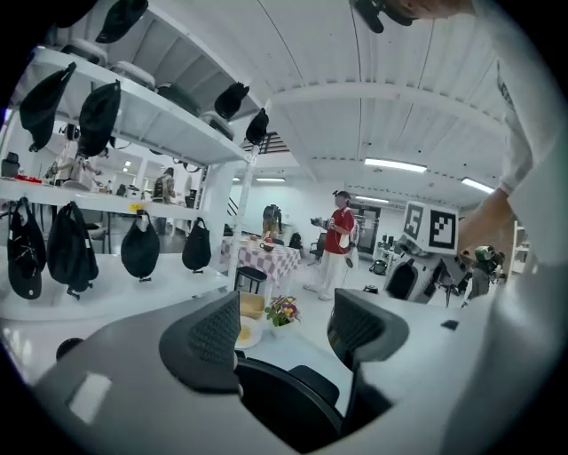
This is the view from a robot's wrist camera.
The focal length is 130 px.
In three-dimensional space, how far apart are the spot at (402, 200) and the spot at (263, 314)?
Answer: 601.4cm
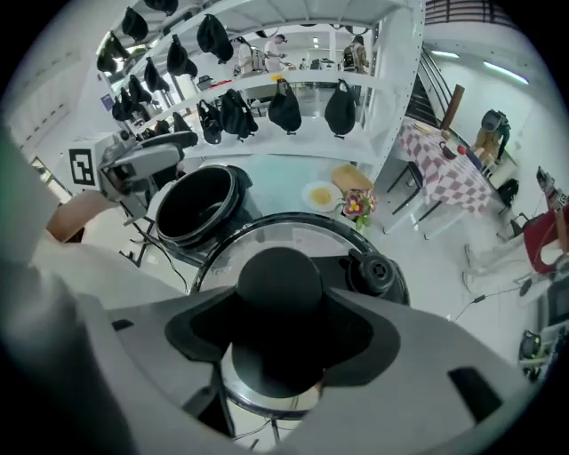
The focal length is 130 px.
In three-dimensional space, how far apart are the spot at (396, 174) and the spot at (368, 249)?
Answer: 189.4cm
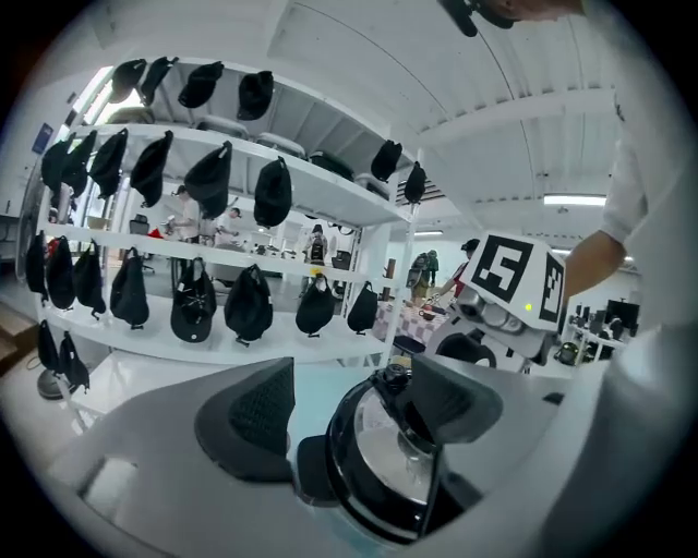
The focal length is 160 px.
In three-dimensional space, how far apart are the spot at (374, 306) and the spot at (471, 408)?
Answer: 80.5cm
